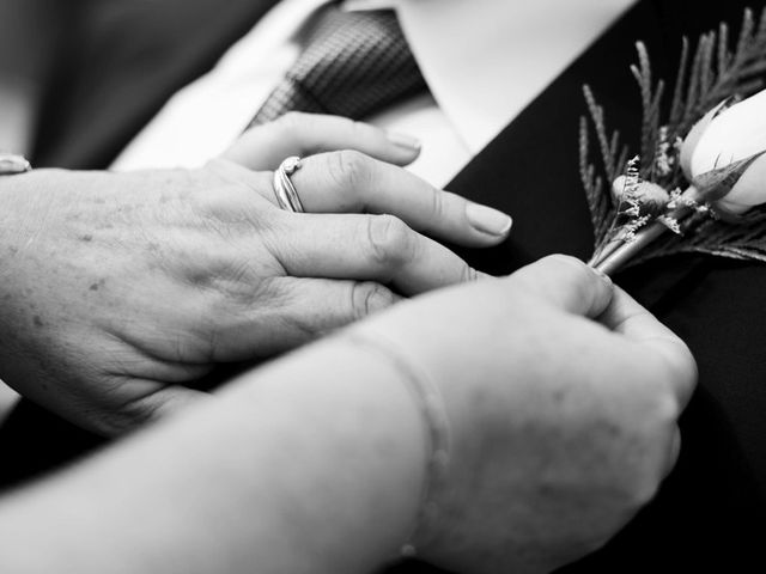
How long is the silver ring on finger seen at (287, 185), as best you can tell? (in centimeters) Just the number. 1.9
gripper aperture needed for the floral stem seen at (645, 236)? (in centimeters) Just the number. 0.5
What distance separates the floral stem seen at (645, 236) from the camera? (in centimeters) Just the number. 37.3
